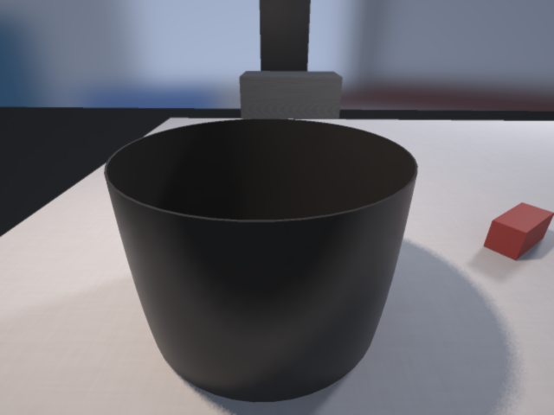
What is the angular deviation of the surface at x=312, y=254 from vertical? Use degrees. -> 0 degrees
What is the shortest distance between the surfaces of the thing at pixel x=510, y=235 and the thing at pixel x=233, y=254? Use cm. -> 20 cm
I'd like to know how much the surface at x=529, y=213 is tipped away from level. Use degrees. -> 0 degrees
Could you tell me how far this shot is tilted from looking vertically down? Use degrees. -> 63 degrees
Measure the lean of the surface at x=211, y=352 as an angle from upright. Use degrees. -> 3 degrees
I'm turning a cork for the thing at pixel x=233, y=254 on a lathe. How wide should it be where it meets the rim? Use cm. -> 26 cm
